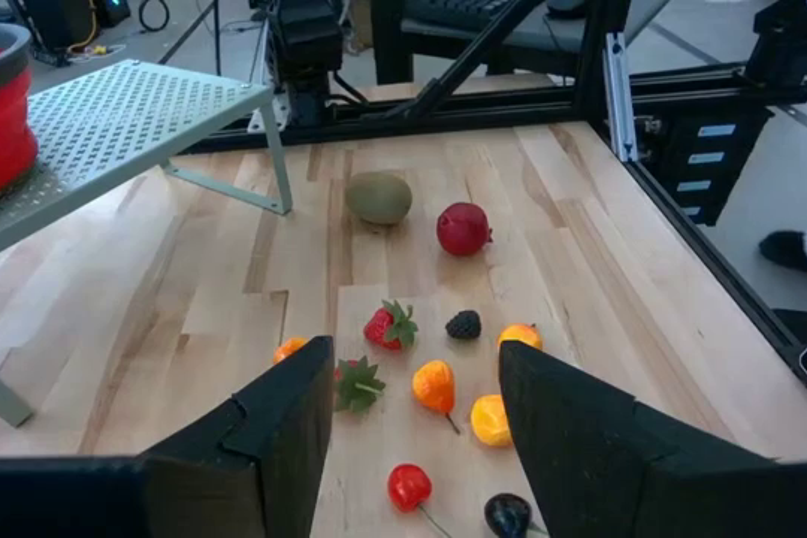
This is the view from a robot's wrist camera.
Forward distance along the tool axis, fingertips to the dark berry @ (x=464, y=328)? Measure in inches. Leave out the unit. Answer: 9.1
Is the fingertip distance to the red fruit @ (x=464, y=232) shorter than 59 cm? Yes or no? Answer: Yes.
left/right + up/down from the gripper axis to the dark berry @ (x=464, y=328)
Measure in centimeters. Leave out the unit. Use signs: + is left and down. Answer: (-5.7, 10.7)
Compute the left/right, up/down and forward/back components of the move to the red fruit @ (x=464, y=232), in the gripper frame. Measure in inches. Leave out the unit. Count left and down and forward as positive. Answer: (-2.7, 2.2, 12.4)
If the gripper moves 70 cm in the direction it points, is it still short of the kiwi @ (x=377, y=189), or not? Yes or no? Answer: No.
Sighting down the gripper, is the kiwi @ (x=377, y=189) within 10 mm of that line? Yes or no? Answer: No.
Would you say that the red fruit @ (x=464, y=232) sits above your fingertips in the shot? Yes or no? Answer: Yes.
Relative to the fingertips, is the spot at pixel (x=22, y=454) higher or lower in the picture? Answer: Lower.
